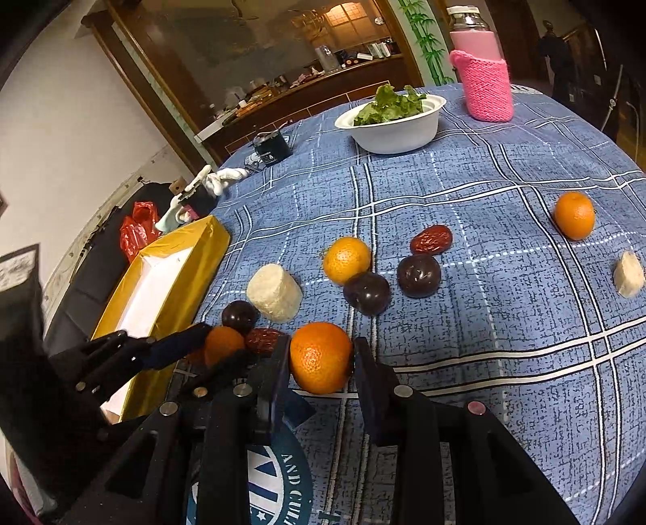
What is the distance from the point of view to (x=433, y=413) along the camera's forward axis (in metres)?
0.06

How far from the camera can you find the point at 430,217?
0.582 ft

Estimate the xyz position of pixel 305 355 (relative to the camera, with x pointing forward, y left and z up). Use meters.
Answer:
(0.099, 0.006, -0.032)

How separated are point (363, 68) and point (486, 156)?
0.95 m

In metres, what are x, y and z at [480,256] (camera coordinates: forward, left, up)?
(0.138, -0.106, 0.014)

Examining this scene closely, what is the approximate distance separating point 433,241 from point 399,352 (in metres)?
0.07

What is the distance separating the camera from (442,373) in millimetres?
108

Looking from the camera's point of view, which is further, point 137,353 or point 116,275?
point 116,275

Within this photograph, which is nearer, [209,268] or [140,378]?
[140,378]

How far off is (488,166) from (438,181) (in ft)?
0.20

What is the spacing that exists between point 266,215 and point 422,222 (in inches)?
7.26

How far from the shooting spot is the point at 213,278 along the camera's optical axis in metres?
0.26

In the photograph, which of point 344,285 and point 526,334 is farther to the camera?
point 344,285

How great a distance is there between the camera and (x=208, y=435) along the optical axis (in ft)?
0.17

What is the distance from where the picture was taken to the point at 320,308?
170mm

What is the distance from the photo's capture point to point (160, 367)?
0.13 m

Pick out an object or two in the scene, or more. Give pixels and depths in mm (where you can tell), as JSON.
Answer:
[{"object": "pale round block", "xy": [275, 299], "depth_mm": 163}, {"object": "small dark container", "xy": [271, 150], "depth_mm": 396}, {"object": "blue checked cloth", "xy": [485, 250], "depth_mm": 137}, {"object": "pink knitted sleeve", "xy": [487, 87]}]

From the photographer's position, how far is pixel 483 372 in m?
0.10
